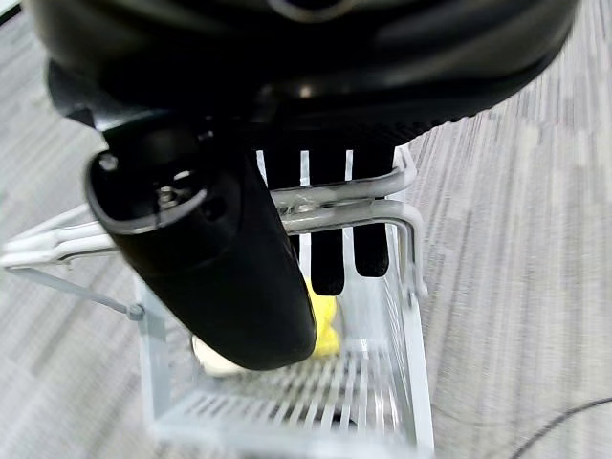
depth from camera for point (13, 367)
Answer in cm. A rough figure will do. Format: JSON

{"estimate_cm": 67}

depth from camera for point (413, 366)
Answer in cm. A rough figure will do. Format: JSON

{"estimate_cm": 22}

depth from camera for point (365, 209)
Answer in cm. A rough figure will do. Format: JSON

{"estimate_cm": 11}

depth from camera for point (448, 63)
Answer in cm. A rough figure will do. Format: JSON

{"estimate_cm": 5}

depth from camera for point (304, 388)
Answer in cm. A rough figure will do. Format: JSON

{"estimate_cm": 33}

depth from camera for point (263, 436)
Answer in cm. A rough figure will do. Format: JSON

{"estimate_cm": 27}

